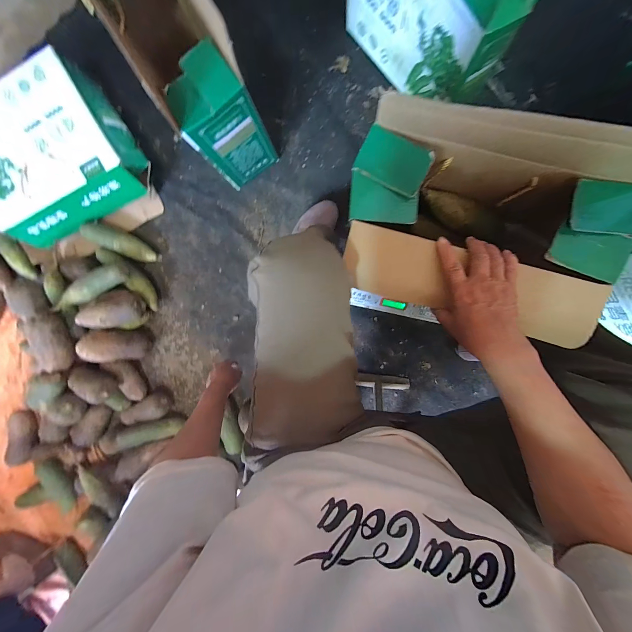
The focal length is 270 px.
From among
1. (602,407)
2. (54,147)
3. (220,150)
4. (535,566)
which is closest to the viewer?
(535,566)

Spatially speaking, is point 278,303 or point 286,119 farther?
point 286,119

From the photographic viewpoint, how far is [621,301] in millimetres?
521

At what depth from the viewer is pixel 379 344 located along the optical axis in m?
0.736

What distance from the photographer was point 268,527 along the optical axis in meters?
0.204

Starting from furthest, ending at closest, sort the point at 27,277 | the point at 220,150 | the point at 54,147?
the point at 27,277, the point at 54,147, the point at 220,150

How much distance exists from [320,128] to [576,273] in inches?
24.91

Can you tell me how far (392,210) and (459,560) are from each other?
1.220 feet

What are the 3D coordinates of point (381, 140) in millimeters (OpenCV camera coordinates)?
(89, -236, 366)

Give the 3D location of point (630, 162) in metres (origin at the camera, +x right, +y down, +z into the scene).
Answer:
(0.398, -0.194, 0.344)

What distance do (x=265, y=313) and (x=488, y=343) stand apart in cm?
26.3

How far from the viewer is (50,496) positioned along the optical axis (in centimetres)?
73.8

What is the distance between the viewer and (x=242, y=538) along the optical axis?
0.195 metres

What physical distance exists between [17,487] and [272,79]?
138.2 cm

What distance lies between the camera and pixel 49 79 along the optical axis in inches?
23.05

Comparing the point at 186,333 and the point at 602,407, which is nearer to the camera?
the point at 602,407

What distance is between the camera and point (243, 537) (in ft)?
0.645

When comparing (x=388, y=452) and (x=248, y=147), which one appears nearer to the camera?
(x=388, y=452)

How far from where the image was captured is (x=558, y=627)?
18.1cm

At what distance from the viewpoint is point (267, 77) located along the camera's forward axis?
69.1 centimetres

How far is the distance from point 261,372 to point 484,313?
0.276 m

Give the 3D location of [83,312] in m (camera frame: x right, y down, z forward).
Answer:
(-0.558, -0.008, 0.653)

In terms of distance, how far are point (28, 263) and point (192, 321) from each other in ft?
1.558
